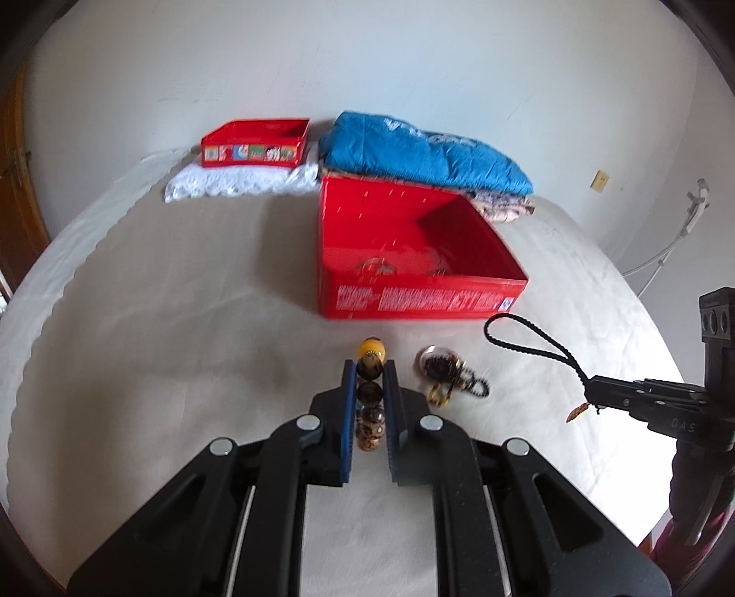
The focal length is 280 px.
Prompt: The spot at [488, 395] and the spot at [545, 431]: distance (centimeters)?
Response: around 8.5 cm

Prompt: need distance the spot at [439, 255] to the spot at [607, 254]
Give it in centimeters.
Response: around 136.8 cm

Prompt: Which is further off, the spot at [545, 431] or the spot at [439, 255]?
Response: the spot at [439, 255]

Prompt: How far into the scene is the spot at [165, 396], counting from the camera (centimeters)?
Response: around 19.7 cm

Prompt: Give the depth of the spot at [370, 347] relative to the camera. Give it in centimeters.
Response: around 12.6 cm

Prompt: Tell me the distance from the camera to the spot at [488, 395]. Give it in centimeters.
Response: around 26.3 cm

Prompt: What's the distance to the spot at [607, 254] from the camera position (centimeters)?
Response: around 109.9 cm

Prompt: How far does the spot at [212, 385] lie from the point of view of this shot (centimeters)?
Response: around 21.8 cm

